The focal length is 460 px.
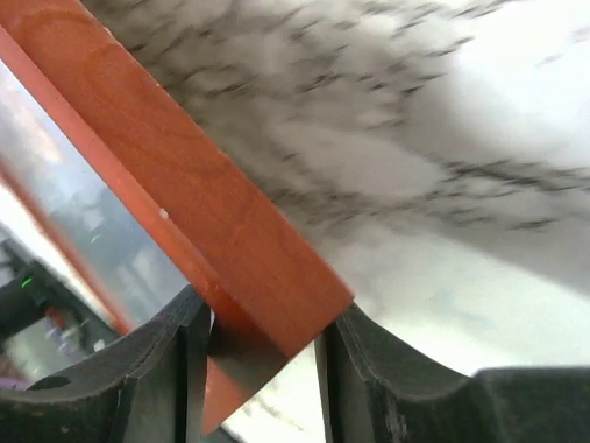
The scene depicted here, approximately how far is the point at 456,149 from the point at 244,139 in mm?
96

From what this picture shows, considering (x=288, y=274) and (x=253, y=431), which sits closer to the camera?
(x=288, y=274)

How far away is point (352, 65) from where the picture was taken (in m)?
0.154

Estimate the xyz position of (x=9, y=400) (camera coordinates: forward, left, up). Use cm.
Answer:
(4.1, 2.7, -1.7)

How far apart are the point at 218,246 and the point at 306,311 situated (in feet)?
0.084

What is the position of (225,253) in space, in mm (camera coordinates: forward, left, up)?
(107, 16, -7)

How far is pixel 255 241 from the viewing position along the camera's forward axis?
0.361 feet

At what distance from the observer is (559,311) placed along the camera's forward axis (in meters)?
0.146

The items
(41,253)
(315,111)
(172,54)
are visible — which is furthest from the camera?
(41,253)

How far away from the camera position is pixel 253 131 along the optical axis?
0.653 feet

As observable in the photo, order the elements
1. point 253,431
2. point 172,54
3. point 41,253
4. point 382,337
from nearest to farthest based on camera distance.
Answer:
1. point 382,337
2. point 172,54
3. point 253,431
4. point 41,253

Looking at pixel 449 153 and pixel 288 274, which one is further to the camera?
pixel 449 153

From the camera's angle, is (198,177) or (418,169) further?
(418,169)

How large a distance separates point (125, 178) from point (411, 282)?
4.58 inches

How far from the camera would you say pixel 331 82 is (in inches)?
6.38

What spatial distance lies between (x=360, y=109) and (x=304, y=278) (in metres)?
0.075

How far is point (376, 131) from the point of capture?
0.523 ft

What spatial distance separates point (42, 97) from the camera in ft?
0.391

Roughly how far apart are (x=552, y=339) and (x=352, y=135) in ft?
0.317

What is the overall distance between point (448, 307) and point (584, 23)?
10.2 centimetres

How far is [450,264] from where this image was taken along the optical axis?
164 millimetres

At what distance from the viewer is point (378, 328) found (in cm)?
10.0

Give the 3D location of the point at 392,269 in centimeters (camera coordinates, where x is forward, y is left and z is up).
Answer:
(18.3, -3.9, -1.9)
